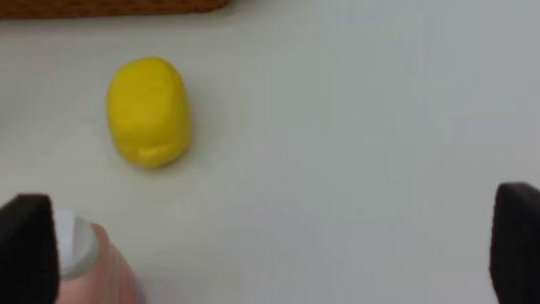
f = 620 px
Question: How far left or right of the fingertips is the yellow lemon at (148, 111), in metres?
Answer: left by 0.065m

Question: In this image, how far are the gripper's fingertips from the pink white-capped bottle at (91, 264), in metres?
Answer: around 0.206m

Question: 0.6m forward along the gripper axis — would that still leave it short of the yellow lemon at (148, 111)?
Answer: no

